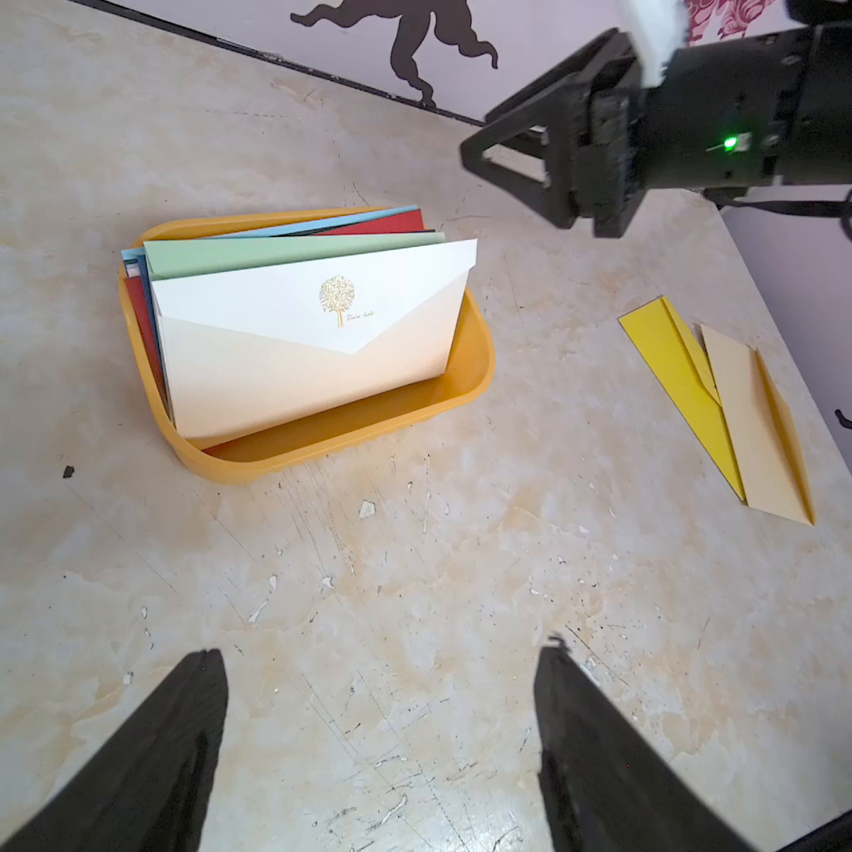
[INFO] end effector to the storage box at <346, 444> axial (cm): 19.0
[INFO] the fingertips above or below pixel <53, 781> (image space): above
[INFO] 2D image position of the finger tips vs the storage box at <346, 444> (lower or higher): lower
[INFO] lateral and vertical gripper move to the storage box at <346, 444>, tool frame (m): 0.014 to the left, 0.062 down
